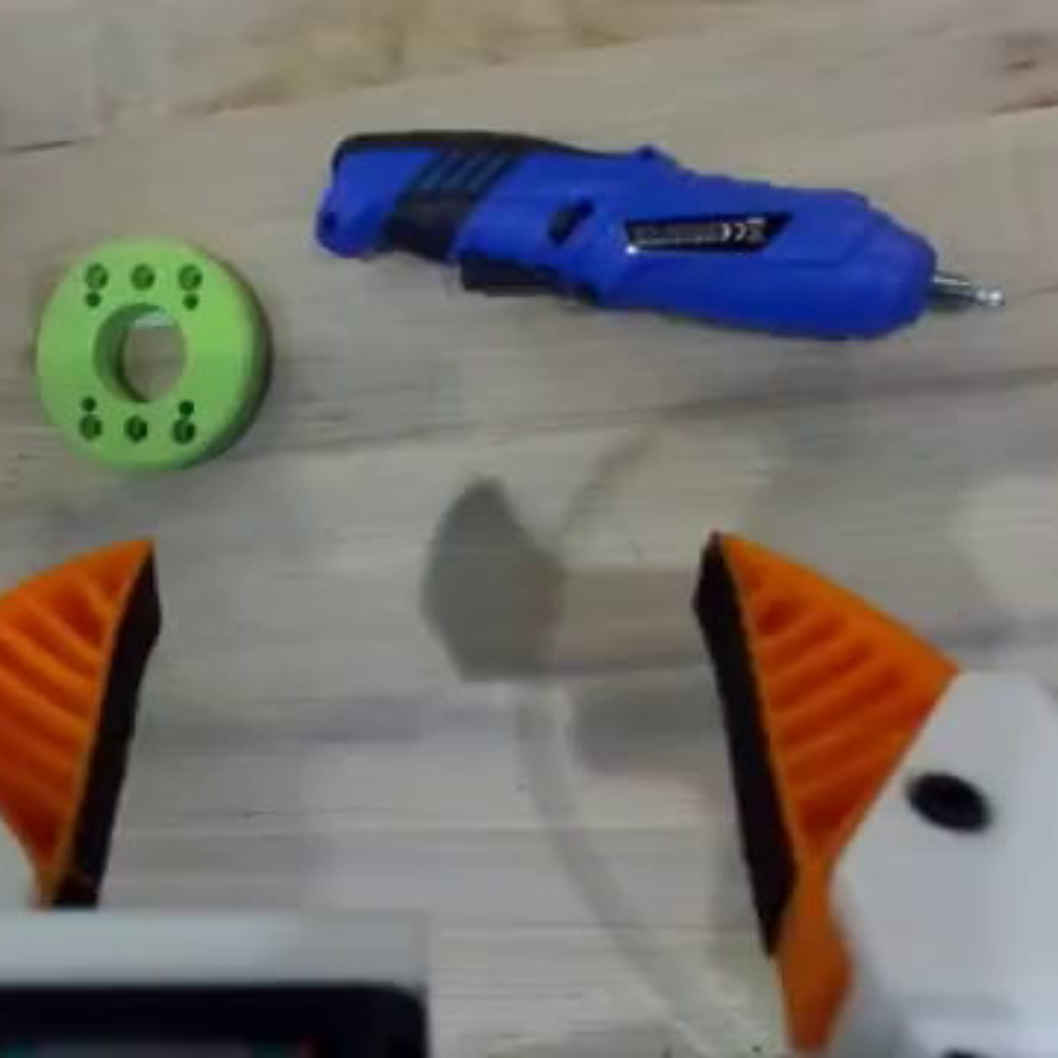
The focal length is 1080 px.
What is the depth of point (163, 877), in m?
0.427
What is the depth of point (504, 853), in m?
0.398
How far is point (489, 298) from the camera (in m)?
0.396
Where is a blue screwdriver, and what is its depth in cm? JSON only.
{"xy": [606, 230], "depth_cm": 34.6}
